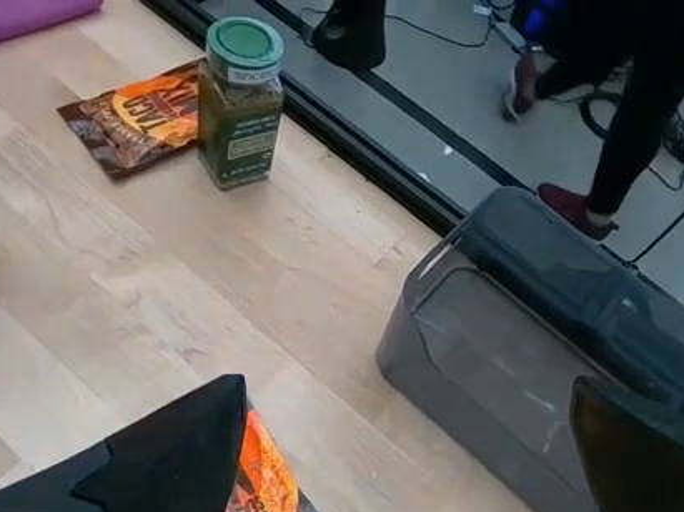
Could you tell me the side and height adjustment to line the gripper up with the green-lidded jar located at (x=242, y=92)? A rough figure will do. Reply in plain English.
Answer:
80 millimeters to the left and 61 millimeters up in the end effector's frame.
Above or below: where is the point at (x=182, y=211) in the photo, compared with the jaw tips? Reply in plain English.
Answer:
In the photo, the point at (x=182, y=211) is above the jaw tips.
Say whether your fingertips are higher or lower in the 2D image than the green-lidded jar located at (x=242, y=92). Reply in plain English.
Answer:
In the 2D image, the fingertips appear lower than the green-lidded jar located at (x=242, y=92).
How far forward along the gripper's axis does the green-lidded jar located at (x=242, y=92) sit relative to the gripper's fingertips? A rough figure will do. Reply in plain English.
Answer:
Close to 251 millimeters.
